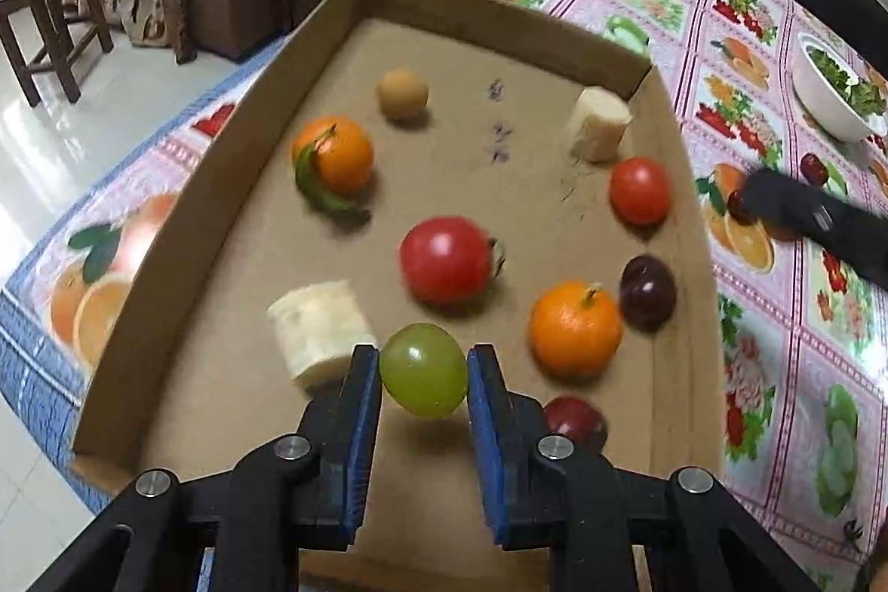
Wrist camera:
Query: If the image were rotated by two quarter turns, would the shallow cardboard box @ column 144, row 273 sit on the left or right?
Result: Right
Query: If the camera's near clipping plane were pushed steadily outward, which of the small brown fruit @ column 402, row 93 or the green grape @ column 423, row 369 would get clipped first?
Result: The green grape
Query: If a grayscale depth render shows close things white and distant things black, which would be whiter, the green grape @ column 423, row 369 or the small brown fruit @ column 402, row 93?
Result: The green grape
